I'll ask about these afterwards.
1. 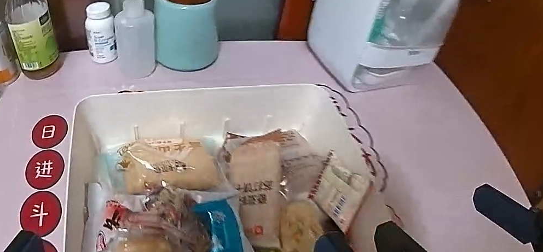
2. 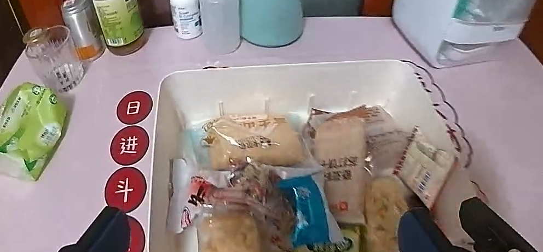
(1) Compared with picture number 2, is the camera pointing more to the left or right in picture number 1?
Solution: Right
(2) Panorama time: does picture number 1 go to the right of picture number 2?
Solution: Yes
